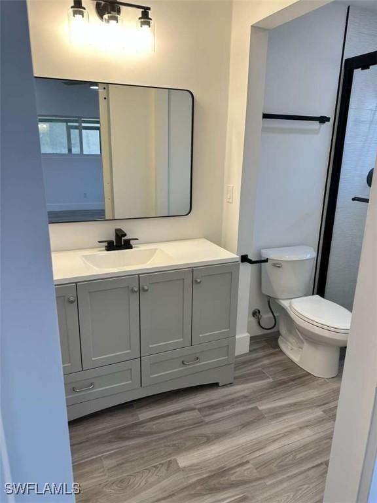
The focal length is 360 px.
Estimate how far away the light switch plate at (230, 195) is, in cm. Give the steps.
Edge pixels: (230, 184), (229, 203)
True size ≈ 13.1 cm
Size in the image = √((230 - 229)² + (203 - 184)²) = 19 px
Depth = focal length × true size / size in the image = 360 × 13.1 / 19 = 248.2 cm
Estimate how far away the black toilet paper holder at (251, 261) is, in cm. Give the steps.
Edge pixels: (240, 257), (267, 262)
True size ≈ 20.0 cm
Size in the image = √((267 - 240)² + (262 - 257)²) = 27 px
Depth = focal length × true size / size in the image = 360 × 20.0 / 27 = 266.7 cm
